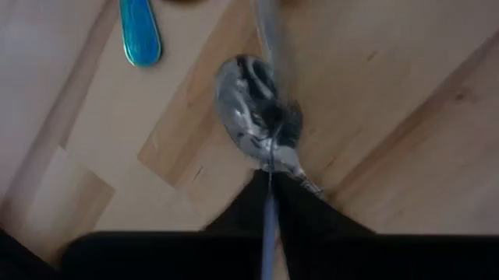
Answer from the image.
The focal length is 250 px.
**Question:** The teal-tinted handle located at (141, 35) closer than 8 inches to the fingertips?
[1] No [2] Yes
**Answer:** [2]

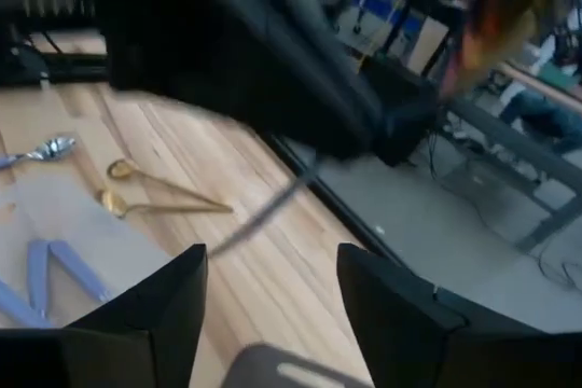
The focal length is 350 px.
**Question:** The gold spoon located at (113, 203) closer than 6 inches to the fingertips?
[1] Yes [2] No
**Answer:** [2]

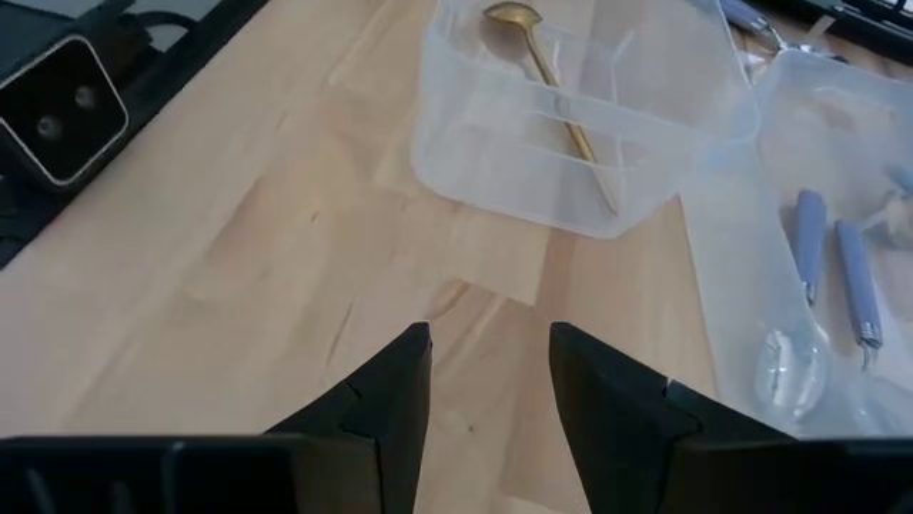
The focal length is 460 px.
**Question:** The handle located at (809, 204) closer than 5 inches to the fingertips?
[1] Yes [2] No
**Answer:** [2]

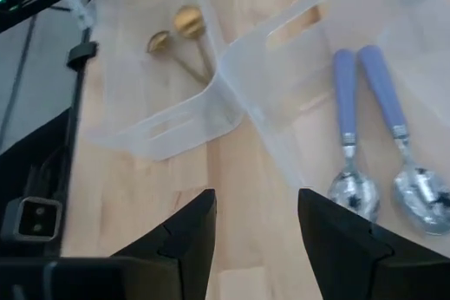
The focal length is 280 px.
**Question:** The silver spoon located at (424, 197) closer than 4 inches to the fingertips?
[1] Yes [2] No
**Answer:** [2]

